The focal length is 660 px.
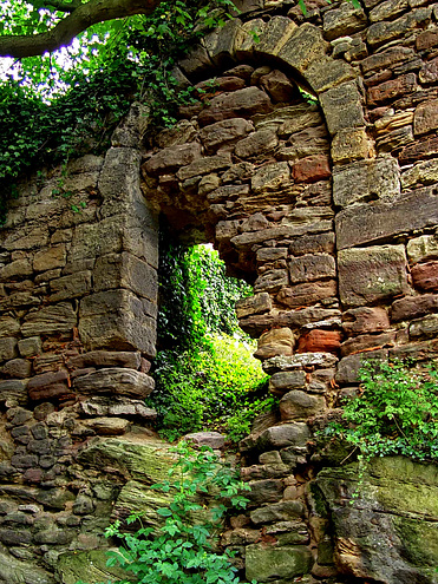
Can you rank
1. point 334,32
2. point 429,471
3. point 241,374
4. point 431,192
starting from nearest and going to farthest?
point 429,471 < point 431,192 < point 334,32 < point 241,374

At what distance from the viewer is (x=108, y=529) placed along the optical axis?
4.25 meters

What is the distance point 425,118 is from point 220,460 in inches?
110

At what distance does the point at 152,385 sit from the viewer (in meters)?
5.34

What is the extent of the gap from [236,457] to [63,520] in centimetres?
131

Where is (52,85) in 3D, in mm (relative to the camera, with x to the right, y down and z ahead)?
(-1632, -2026, 6434)

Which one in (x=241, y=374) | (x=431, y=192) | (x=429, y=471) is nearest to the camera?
(x=429, y=471)

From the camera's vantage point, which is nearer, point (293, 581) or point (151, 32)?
point (293, 581)

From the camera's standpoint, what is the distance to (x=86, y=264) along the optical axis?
18.2 feet

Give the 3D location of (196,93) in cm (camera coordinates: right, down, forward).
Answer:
(-20, -177, 588)

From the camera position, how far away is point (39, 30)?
577 cm

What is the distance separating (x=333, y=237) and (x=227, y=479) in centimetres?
182

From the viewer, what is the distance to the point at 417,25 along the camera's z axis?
491 cm

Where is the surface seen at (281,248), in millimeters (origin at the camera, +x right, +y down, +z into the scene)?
(463, -325, 4922)

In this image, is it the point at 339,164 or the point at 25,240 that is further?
the point at 25,240

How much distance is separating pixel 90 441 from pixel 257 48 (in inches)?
137

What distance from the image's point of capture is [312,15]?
5.39m

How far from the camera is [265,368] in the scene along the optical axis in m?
4.58

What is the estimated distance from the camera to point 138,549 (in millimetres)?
4019

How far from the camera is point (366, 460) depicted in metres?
3.88

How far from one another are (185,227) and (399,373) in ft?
9.05

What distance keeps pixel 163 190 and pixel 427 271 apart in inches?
96.6

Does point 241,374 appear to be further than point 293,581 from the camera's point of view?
Yes
